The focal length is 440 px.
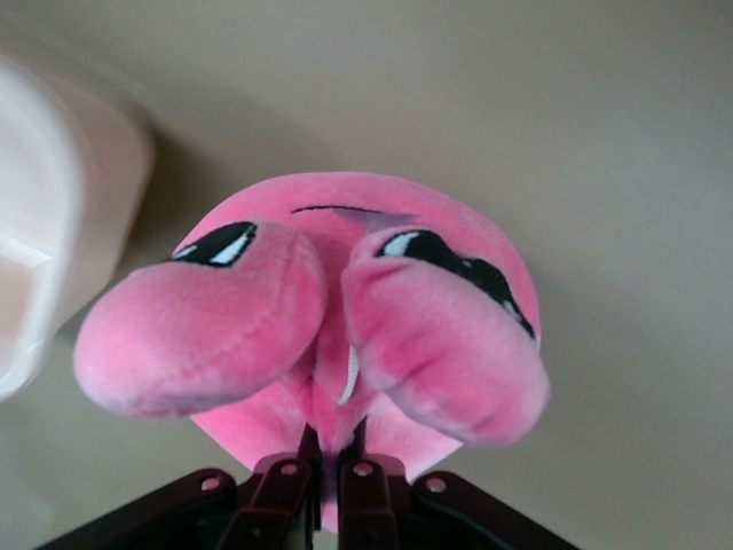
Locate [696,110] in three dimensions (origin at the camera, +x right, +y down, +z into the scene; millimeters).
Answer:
(259, -131, 347)

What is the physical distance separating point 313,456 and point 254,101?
31.0 cm

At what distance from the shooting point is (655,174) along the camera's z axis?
0.37 meters

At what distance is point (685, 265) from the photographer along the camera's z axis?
1.305 ft

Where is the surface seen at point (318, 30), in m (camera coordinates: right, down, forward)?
(-0.038, -0.188, 0.336)

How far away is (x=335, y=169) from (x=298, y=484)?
0.988ft

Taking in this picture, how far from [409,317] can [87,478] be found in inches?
23.56

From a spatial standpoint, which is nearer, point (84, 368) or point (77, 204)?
point (84, 368)

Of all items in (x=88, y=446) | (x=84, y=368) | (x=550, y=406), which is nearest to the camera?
(x=84, y=368)

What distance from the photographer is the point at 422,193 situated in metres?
0.18

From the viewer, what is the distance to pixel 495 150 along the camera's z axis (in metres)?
0.36

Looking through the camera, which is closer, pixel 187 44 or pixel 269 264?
pixel 269 264

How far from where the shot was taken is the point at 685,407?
0.46m

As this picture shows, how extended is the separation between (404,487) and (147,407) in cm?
6.6

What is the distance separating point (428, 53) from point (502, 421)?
31.5 centimetres

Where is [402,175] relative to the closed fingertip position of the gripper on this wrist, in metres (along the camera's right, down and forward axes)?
(0.039, -0.145, 0.213)

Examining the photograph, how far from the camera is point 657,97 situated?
1.131 feet

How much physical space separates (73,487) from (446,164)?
1.900 ft

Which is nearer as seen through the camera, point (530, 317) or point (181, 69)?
point (530, 317)

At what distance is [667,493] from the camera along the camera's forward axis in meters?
0.51

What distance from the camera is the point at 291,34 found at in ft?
1.11

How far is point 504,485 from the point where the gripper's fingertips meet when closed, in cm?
42.5

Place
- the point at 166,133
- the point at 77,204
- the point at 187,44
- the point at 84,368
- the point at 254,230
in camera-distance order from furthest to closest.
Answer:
1. the point at 166,133
2. the point at 187,44
3. the point at 77,204
4. the point at 254,230
5. the point at 84,368

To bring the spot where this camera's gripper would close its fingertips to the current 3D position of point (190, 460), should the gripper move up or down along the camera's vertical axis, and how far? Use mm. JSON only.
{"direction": "down", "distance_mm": 154}

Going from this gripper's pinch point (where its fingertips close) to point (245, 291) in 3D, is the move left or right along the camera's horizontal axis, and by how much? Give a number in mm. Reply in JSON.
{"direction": "left", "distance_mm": 19}

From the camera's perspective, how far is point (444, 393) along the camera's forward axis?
10.3 centimetres

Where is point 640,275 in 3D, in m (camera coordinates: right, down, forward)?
(0.249, -0.001, 0.403)
